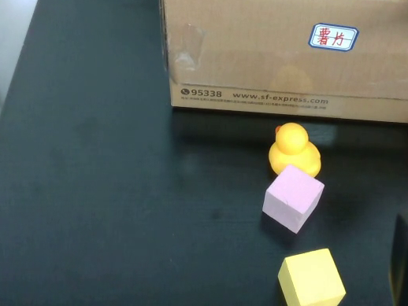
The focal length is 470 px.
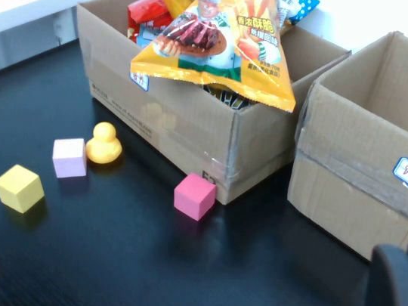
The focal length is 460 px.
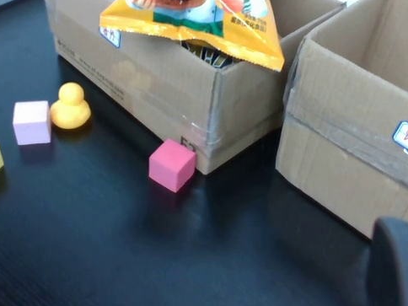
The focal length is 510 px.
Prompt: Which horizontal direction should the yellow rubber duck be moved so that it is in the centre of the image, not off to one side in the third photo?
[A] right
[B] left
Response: A

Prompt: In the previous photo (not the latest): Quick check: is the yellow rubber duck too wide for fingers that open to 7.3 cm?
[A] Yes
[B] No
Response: B

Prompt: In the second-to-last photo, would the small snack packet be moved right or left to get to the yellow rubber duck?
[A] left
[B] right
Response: A

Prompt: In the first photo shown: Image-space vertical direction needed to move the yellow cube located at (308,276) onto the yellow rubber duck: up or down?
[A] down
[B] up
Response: B

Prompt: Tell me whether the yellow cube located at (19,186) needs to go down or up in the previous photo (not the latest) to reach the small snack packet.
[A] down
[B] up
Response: B

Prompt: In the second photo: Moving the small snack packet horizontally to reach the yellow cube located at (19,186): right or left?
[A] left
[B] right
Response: A

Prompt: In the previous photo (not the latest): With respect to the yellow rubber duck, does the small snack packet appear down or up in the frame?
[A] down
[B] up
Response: B

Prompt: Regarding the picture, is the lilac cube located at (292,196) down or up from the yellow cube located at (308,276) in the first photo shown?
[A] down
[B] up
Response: B

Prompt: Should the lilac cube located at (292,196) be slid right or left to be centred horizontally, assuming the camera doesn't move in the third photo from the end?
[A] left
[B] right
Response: A

